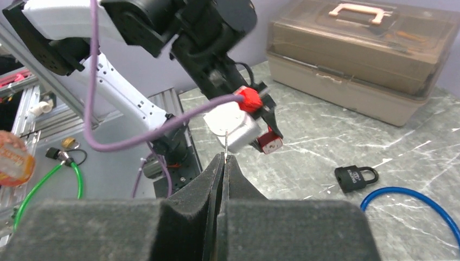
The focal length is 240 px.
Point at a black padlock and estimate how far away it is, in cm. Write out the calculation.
Pixel: (349, 175)
Opposite edges: (338, 181), (376, 171)
Apparent size = sqrt((376 - 338)^2 + (181 - 171)^2) = 39 px
Physical size: about 9.3 cm
Distance from the camera = focal length * physical size / apparent size = 240 * 9.3 / 39 = 57.2 cm
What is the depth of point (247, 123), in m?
0.231
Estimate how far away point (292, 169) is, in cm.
58.5
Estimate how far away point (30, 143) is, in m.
0.814
